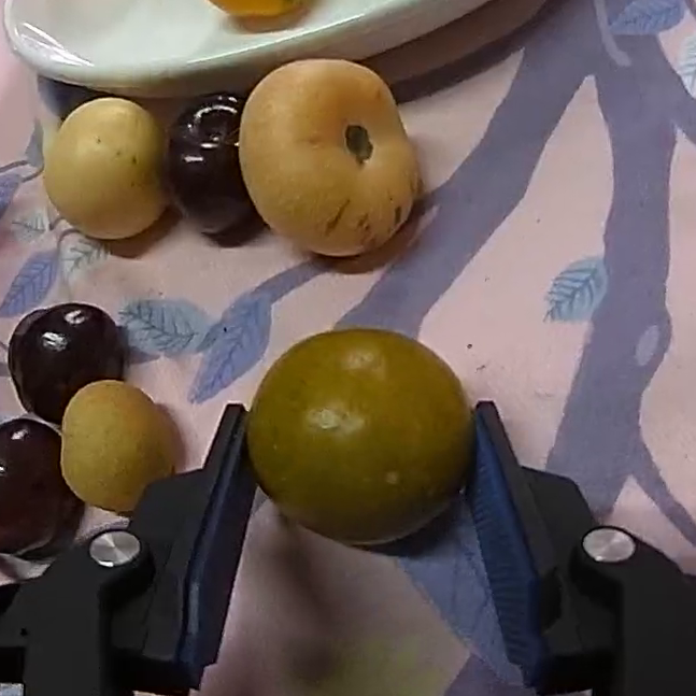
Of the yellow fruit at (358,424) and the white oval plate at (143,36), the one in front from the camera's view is the yellow fruit.
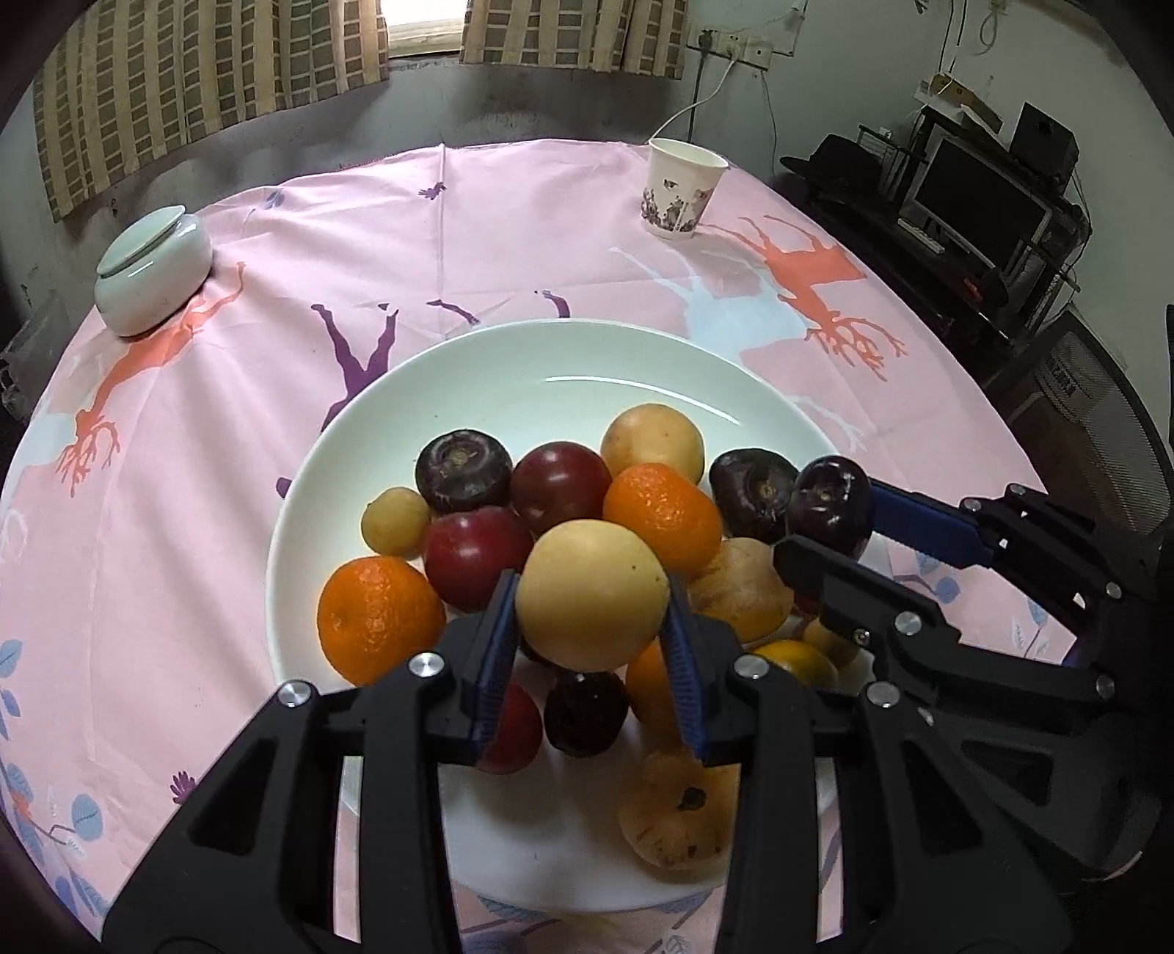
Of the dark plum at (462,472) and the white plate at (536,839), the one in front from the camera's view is the white plate.
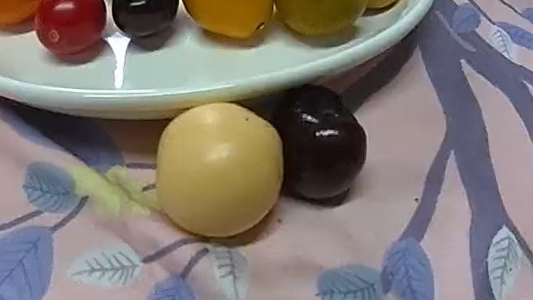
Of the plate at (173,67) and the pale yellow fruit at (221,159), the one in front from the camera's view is the pale yellow fruit.
